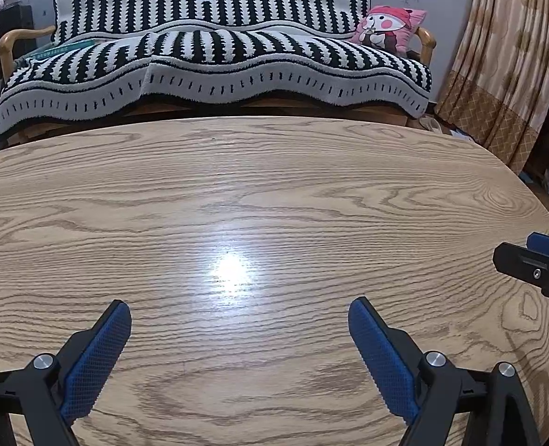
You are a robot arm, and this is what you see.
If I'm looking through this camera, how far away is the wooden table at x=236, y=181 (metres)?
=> 0.303 m.
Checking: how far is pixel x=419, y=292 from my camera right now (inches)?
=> I'd estimate 8.9 in.
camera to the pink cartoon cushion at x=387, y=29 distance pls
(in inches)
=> Its depth is about 37.1 in.
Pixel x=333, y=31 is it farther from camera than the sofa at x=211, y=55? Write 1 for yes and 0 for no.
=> 1
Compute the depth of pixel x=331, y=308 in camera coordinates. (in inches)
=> Maybe 8.2 in.
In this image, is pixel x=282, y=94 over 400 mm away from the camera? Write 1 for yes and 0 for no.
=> 1
